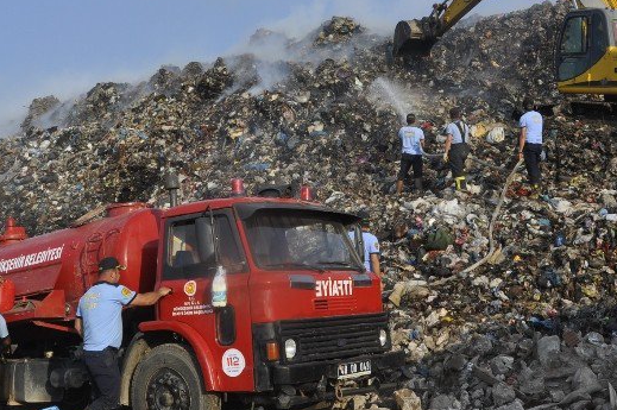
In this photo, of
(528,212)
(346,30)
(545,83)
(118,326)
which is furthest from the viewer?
(346,30)

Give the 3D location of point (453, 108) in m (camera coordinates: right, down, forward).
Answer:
(2.82, -1.89, 18.73)

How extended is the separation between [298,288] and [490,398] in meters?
2.57

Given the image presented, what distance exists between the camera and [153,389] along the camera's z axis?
804 centimetres

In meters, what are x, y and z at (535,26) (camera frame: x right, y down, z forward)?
(5.36, -4.24, 22.71)

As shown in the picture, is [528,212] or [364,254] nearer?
[364,254]

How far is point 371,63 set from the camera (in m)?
22.0

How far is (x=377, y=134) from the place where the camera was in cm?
1801

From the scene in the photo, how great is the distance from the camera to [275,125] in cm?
1913

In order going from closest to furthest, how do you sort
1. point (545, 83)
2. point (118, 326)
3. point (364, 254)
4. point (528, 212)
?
point (118, 326) → point (364, 254) → point (528, 212) → point (545, 83)

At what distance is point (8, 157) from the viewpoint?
2184cm

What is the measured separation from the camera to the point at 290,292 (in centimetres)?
773

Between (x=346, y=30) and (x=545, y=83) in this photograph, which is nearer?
(x=545, y=83)

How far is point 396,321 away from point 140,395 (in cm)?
408

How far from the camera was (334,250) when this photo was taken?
866cm

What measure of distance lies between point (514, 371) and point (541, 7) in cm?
1588

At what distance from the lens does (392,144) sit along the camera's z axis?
17498 mm

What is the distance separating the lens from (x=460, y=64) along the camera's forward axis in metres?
21.9

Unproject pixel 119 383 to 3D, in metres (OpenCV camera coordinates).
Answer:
(-1.57, 1.48, 7.88)

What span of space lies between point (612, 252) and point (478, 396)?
381 cm

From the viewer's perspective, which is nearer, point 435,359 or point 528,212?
point 435,359

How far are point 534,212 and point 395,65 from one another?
9.07 metres

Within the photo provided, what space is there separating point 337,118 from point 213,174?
2729mm
